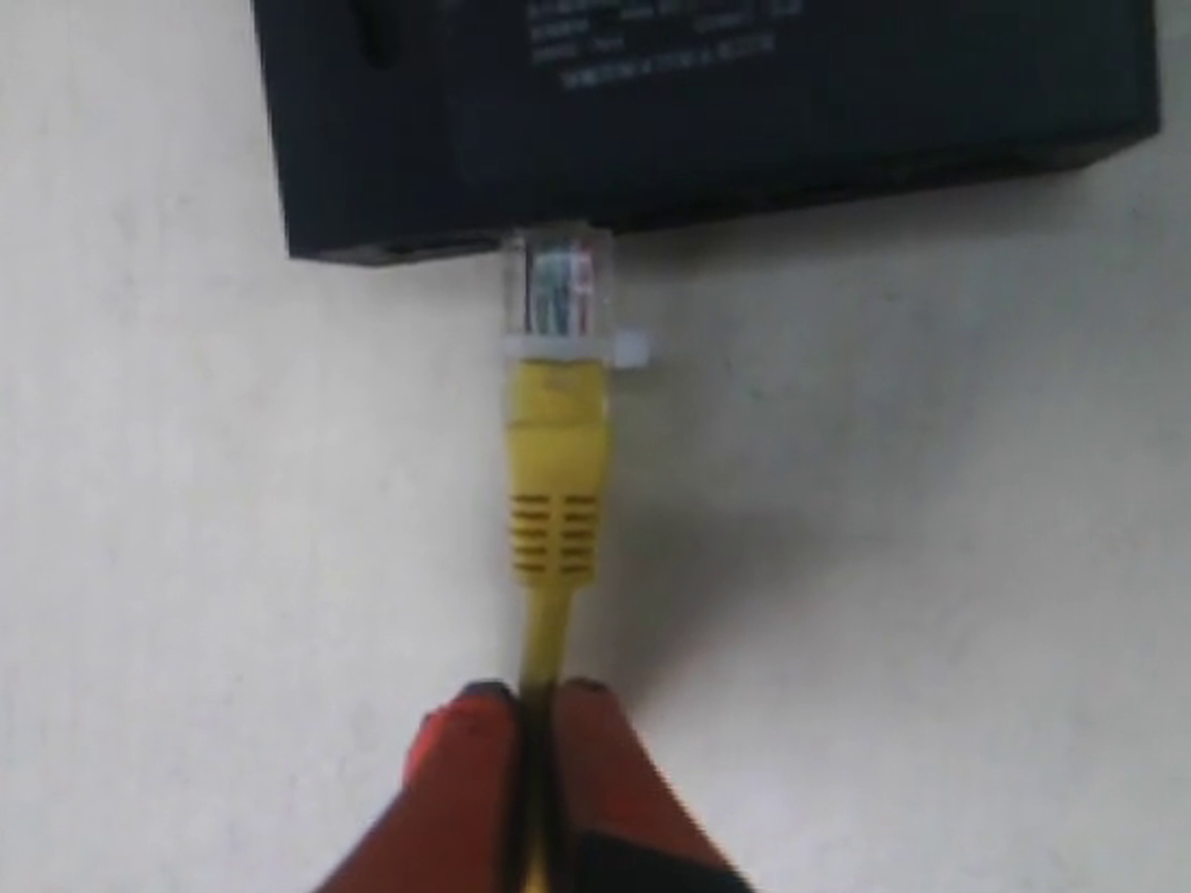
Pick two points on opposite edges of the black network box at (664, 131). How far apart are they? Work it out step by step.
Physical size ~ 8.0 cm
Edges: (272, 131), (1152, 131)
Apparent size = 1152 - 272 = 880 px
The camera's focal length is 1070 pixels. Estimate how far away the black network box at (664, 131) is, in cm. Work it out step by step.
Distance = focal length * physical size / apparent size = 1070 * 8.0 / 880 = 9.7 cm
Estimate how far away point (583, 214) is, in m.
0.102
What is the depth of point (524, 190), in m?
0.102
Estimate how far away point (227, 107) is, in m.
0.133
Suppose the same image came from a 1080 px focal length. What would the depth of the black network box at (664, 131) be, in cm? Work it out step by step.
Distance = focal length * physical size / apparent size = 1080 * 8.0 / 880 = 9.8 cm
